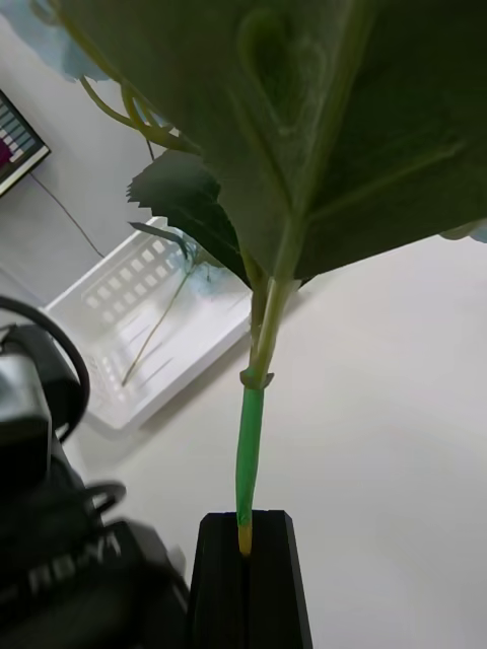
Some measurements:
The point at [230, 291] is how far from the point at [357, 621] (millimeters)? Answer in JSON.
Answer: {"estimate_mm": 448}
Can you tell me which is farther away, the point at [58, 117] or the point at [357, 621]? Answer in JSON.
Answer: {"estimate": "point at [58, 117]"}
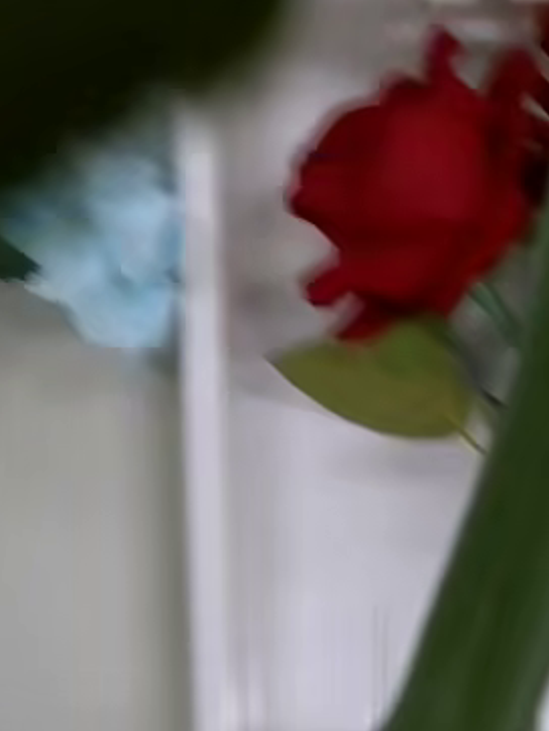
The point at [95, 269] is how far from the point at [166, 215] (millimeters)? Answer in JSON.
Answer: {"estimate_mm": 28}
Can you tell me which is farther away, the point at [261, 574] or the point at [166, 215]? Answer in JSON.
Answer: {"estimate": "point at [261, 574]"}
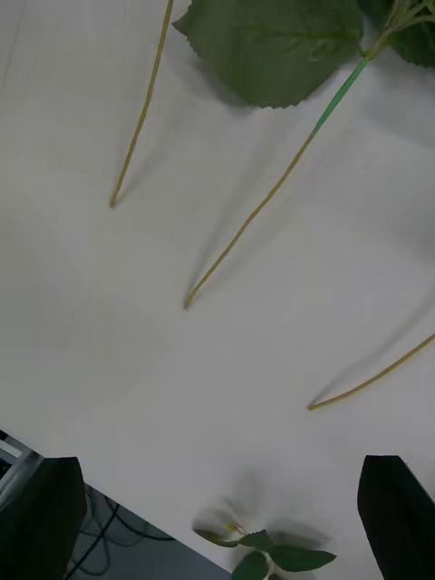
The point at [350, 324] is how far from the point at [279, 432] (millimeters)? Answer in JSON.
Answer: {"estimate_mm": 107}
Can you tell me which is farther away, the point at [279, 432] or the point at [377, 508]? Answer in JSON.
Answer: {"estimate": "point at [279, 432]"}
